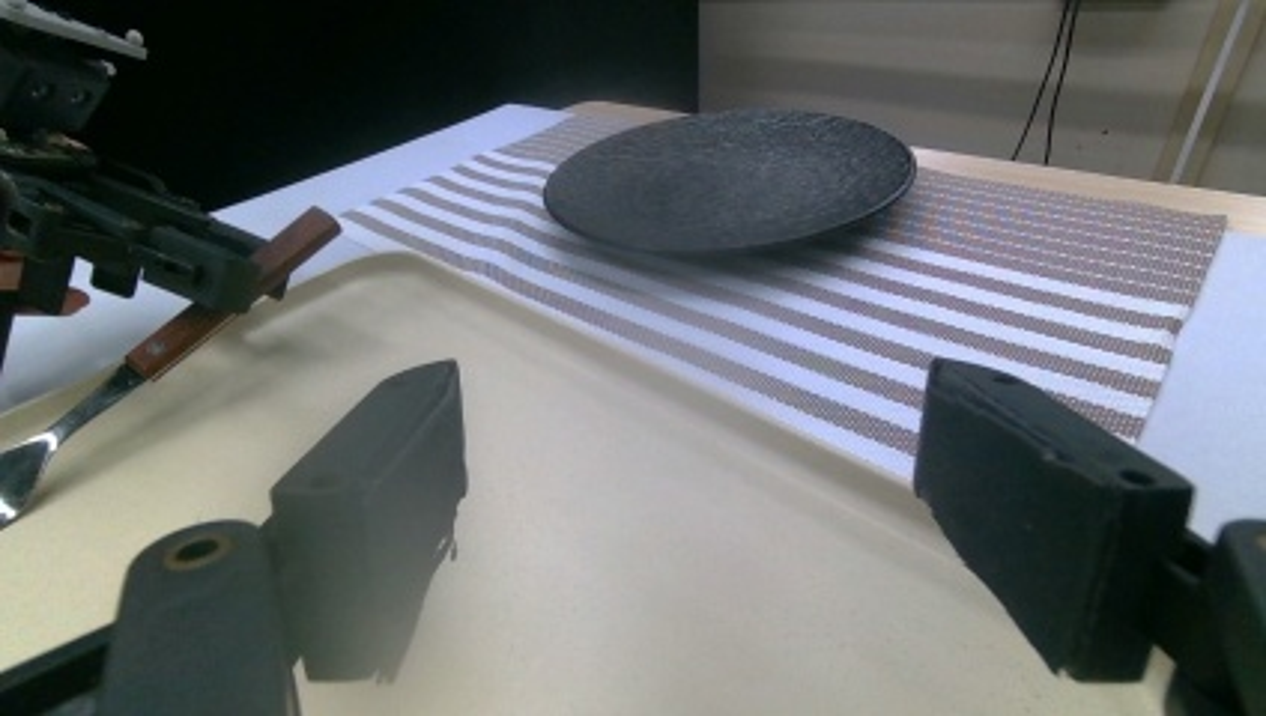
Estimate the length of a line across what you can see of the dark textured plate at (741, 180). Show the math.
Physical span ≈ 20.1 cm
Opposite edges: (544, 195), (916, 166)
Span in pixels = √((916 − 544)² + (195 − 166)²) = 373 px
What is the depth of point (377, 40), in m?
0.788
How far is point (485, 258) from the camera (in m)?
0.362
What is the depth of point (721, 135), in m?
0.438
